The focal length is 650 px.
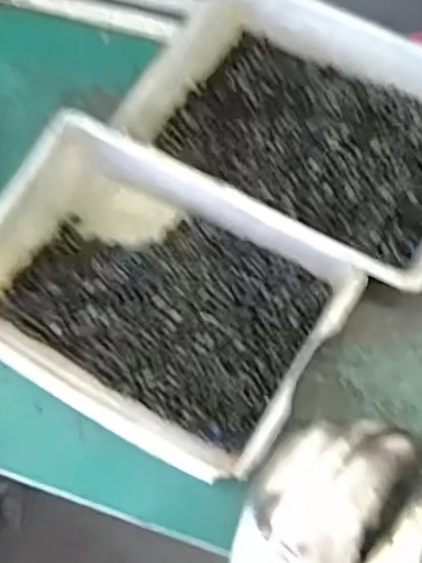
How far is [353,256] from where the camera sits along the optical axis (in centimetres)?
35.0

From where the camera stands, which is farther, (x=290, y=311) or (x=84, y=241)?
(x=84, y=241)

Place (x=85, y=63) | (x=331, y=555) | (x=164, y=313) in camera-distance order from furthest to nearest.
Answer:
(x=85, y=63) > (x=164, y=313) > (x=331, y=555)

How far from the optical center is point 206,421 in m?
0.372

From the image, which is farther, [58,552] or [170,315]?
[58,552]

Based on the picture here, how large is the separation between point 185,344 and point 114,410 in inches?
2.08

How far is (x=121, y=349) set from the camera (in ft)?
1.280

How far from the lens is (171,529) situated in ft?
1.227

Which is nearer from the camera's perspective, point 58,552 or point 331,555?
point 331,555

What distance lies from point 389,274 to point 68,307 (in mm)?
193

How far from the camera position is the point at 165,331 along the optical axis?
0.390 m

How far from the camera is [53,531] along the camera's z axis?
3.606ft

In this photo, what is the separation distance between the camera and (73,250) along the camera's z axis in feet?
1.404

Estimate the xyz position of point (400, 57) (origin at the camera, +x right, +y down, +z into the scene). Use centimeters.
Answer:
(11.6, -13.7, 38.2)

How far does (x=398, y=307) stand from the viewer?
391 mm

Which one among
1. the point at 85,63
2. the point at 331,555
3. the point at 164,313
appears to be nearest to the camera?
the point at 331,555

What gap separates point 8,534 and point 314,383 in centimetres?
85.0

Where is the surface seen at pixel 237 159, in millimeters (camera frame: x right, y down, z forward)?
(17, -76, 403)

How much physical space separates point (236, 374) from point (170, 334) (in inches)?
1.79

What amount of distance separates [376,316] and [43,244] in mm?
214

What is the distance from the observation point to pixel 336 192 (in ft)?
1.278

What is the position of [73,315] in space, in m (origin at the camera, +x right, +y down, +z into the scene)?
(-0.081, 0.020, 0.404)

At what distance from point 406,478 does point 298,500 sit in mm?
53
